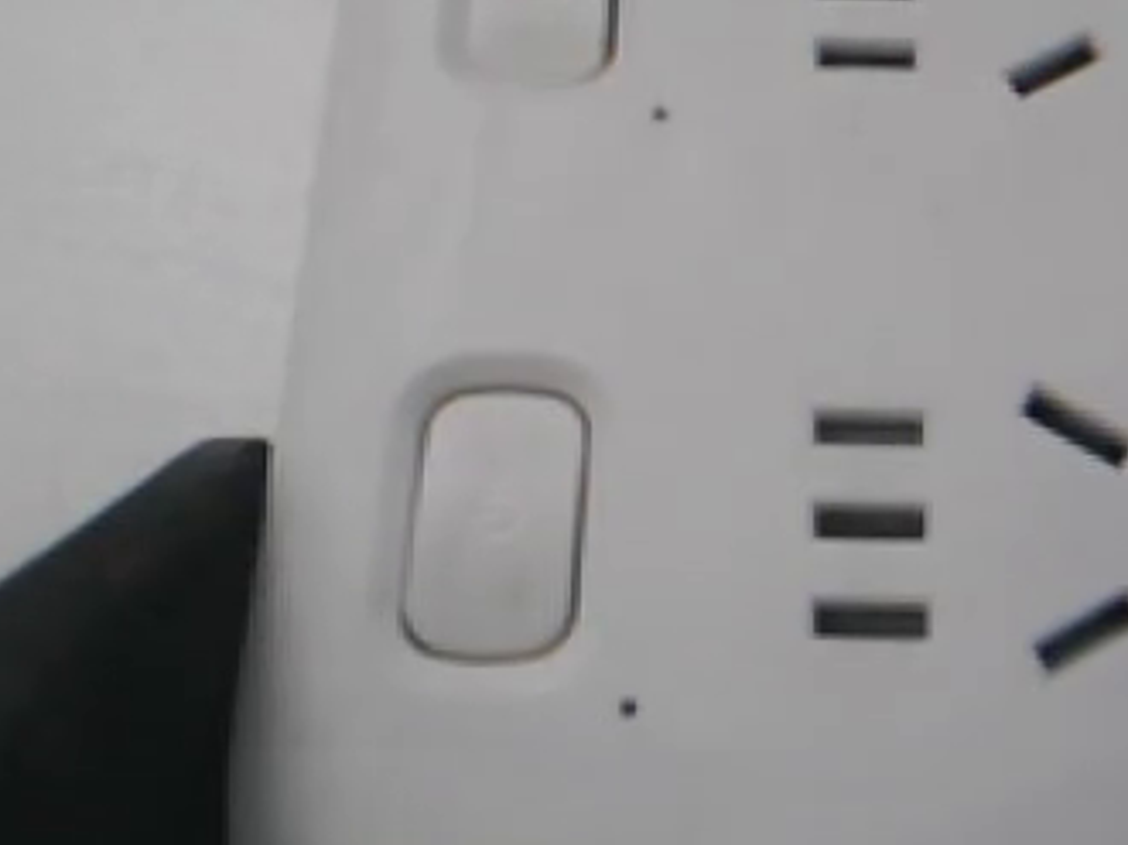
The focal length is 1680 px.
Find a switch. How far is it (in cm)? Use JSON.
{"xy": [493, 555], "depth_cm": 11.0}
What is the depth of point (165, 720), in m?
0.102
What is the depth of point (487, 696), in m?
0.106
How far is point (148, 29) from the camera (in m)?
0.162
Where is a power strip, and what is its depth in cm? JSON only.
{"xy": [781, 668], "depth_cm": 10.7}
